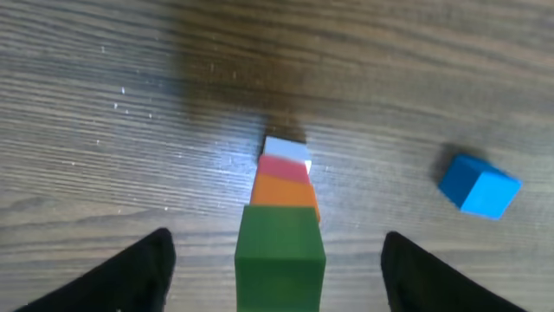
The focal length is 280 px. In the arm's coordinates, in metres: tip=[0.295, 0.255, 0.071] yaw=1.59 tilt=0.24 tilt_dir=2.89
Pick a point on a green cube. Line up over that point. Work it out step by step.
Green cube: pixel (280, 258)
Spot straight below the gripper: (278, 242)
Offset right in the picture ≈ 0.001 m
Offset up in the picture ≈ 0.006 m (measured parallel to the ground, though from here the point appears below the landing spot)
Picture right, in the arm's axes = (cos(yaw), sin(yaw)) = (cos(1.59), sin(1.59)) = (-0.019, 1.000)
Picture up, in the arm's axes = (-sin(yaw), cos(yaw)) = (-1.000, -0.019)
Move = offset right · picture right + offset up · picture up = 0.001 · (-0.019, 1.000) + 0.006 · (-1.000, -0.019) = (-0.006, 0.001) m
Goal = tip + move = (0.295, 0.255) + (-0.006, 0.001) = (0.289, 0.256) m
Length of the move = √((-0.006)² + 0.001²) = 0.006 m
Lined up before the move (within 0.02 m)? 0.006 < 0.02, so yes
